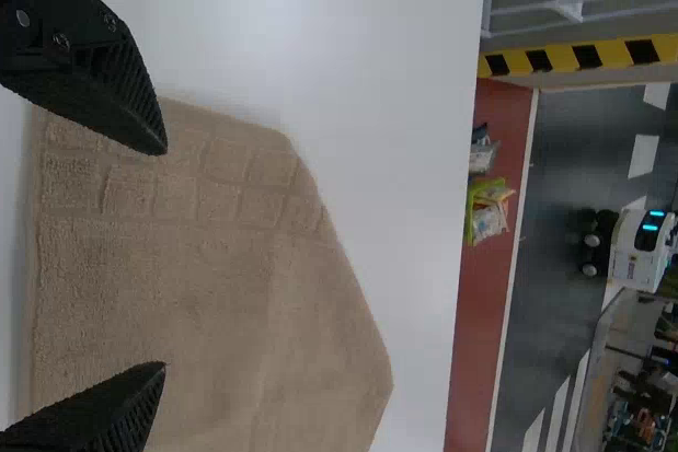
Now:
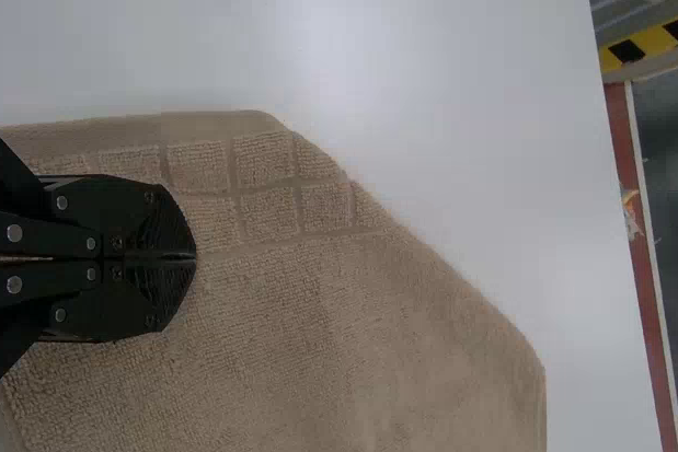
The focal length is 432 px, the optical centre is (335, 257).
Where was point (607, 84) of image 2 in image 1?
[518, 86]
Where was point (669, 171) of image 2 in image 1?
[547, 180]
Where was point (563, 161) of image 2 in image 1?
[410, 146]
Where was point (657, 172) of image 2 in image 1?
[538, 179]
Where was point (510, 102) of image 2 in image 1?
[367, 73]
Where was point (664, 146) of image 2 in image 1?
[549, 157]
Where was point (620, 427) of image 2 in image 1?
[407, 392]
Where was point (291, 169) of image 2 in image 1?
moved
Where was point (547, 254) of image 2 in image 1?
[370, 230]
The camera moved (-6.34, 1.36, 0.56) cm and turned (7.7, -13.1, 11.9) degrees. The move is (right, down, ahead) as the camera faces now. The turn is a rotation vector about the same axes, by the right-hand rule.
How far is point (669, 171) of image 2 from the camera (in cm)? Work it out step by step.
In image 1: (547, 180)
Lens distortion: small
With the camera's turn undone = (547, 180) rotated by (-7.7, 13.1, -11.9) degrees = (661, 173)
Shift in x = 661 - 669 = -8 px, too small to triangulate
Depth ≈ 268.9 cm
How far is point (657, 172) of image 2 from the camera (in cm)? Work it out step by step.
In image 1: (538, 179)
Lens distortion: small
With the camera's turn undone = (538, 179) rotated by (-7.7, 13.1, -11.9) degrees = (650, 175)
Shift in x = 650 - 657 = -7 px, too small to triangulate
Depth ≈ 258.5 cm
